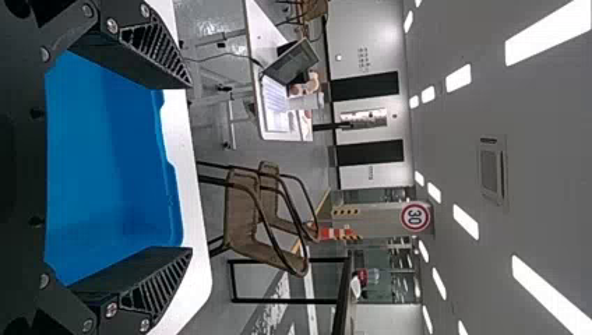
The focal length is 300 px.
Is the spot at pixel (444, 320) set back farther from the camera than the spot at pixel (246, 137)? (Y/N)
Y

Measure how far the spot at pixel (447, 279) and the spot at pixel (534, 59) are from each other. In feet, please. Round it.
They're about 18 feet apart.

What depth would a depth sensor at the camera report for the spot at pixel (548, 157), in feet? Round it.
Close to 9 feet.

